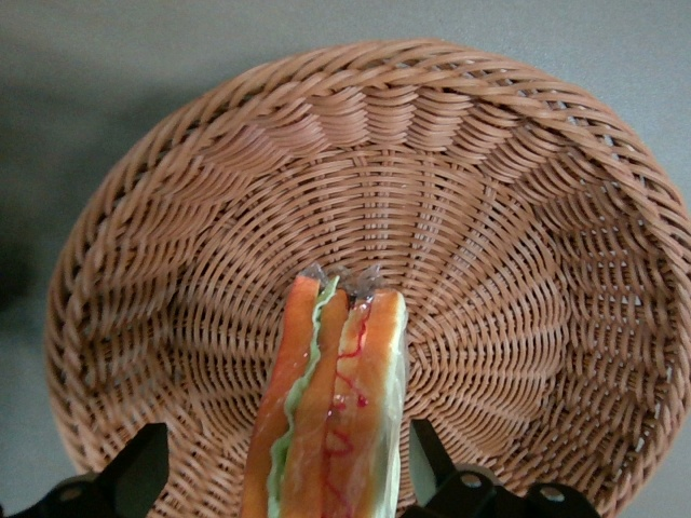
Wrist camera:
For this image, determine the depth of the sandwich at (329, 410). Report lengths in centimeters. Round it. Leave out the unit. 15
Tell me how far into the scene the point at (330, 284) sits, measured from the camera. Report lengths in centimeters. Round it. Leave out the unit. 19
I want to know how far the sandwich at (329, 410) is from the point at (540, 147). Report lengths in centimeters. Round it. Leave out the unit. 13
How far off is the point at (69, 132) from whoever took this picture, in centimeters? Round it. Leave out the unit. 19
What's the depth of the point at (540, 147) in this frame, in centimeters? Round it. Leave out the unit. 17
How far into the scene is the point at (170, 341), counting from the camera, in centimeters? Round it. Leave out the unit. 22
In terms of depth, which comes first from the camera: the point at (334, 273) or the point at (271, 435)? point at (271, 435)
